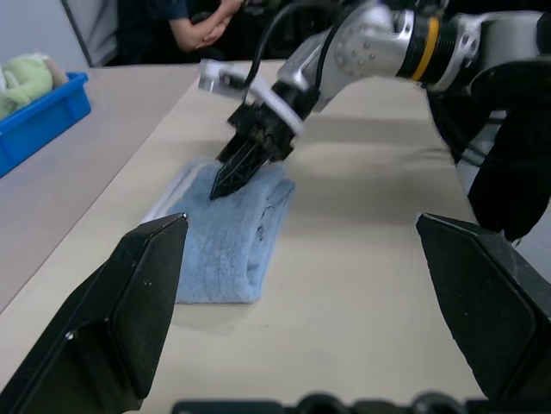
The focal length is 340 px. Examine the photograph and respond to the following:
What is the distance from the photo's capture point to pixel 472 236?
3.03 inches

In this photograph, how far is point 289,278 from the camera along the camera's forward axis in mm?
274

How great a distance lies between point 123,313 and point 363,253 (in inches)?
9.75

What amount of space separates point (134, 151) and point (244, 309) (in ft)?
0.980

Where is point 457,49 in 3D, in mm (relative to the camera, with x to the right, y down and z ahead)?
(158, -136, 289)

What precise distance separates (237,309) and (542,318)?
0.220m

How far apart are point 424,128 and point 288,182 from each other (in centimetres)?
19.8

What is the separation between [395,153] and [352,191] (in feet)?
0.283

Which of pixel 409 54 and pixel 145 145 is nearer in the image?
pixel 409 54

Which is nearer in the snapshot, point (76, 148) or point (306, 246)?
point (306, 246)

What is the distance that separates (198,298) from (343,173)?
0.665ft

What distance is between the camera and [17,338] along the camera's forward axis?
0.256m

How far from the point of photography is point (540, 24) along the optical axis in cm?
27.1

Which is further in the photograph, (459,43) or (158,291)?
(459,43)

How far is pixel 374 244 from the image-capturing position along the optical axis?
0.293 m

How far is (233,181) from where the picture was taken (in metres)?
0.330

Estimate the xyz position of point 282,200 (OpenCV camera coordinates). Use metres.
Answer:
(0.009, -0.007, 0.346)

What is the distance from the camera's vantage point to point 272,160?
347 mm

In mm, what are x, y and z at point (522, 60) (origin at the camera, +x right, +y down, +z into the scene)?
(199, -118, 268)

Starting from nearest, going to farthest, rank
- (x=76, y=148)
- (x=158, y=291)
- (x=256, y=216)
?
(x=158, y=291), (x=256, y=216), (x=76, y=148)

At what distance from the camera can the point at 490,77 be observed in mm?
282

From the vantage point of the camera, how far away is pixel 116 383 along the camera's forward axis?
0.211ft

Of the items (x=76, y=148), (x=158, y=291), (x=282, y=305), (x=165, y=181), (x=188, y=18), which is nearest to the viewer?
(x=158, y=291)
